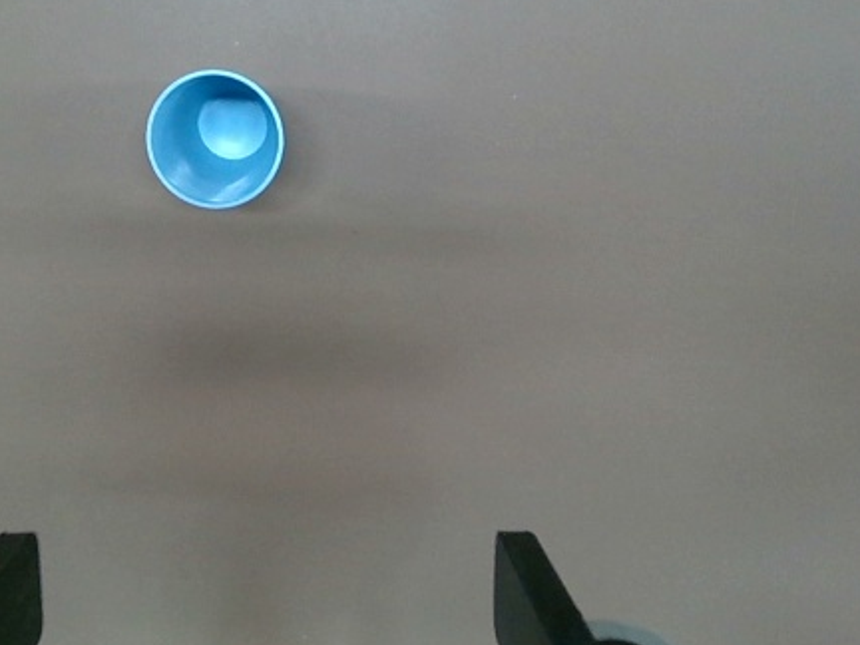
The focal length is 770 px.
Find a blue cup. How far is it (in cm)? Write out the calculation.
Position in the image: (214, 138)
Endpoints: (146, 139), (283, 139)
Apparent size = 283 - 146 = 137 px
Real size ≈ 9.5 cm
Depth = focal length · real size / apparent size = 770 · 9.5 / 137 = 53.4 cm
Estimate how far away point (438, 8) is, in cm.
53.1
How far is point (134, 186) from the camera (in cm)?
56.4
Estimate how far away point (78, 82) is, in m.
0.543
